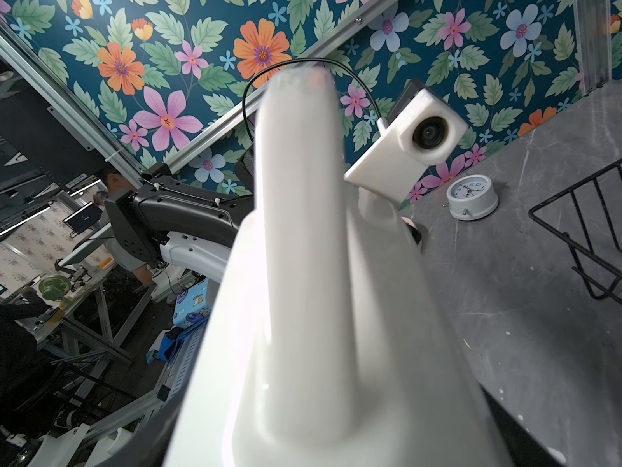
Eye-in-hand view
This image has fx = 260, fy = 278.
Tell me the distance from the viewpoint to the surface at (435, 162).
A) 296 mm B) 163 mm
B)
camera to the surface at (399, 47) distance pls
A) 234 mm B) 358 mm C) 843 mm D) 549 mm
D)
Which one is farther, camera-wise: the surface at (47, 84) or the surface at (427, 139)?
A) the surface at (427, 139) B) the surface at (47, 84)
B)
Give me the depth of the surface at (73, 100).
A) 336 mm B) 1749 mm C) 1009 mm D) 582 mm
D)
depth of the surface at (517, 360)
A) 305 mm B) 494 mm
A)
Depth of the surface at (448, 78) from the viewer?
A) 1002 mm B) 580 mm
B)
